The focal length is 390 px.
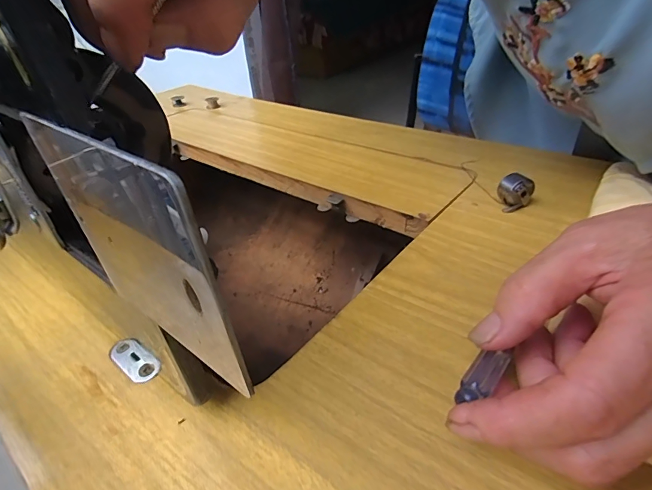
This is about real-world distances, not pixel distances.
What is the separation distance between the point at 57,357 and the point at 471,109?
45.2cm

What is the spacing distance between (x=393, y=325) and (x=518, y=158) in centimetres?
24.2

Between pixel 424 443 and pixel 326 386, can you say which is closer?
pixel 424 443

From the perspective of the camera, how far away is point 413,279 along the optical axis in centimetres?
23.6

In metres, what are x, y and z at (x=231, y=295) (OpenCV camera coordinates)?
(-0.125, 0.067, 0.519)

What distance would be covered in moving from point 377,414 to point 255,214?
0.432 meters

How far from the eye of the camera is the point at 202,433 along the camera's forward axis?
0.165 metres

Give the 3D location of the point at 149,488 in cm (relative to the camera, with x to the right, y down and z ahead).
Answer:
(-6.7, 9.2, 14.8)

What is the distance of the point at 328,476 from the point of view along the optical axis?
14.5 cm

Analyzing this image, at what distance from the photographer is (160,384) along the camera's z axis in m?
0.186

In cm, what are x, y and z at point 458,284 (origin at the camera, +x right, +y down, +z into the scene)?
(7.8, 2.3, 22.9)

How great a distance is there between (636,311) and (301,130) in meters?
0.398

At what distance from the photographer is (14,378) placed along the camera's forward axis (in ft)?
0.640

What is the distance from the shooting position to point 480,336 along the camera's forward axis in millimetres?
160

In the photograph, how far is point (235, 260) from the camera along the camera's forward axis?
1.810ft

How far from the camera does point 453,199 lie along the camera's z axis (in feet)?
1.023

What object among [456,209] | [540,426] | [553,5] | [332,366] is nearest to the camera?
[540,426]

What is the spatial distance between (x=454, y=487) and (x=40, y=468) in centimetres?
16.3

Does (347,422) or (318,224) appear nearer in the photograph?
(347,422)

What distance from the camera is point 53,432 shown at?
0.170 metres

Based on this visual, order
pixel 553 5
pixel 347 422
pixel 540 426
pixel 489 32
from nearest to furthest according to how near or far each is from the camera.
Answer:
pixel 540 426 < pixel 347 422 < pixel 553 5 < pixel 489 32

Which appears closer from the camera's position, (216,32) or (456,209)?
(216,32)

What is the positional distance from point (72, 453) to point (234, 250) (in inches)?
16.08
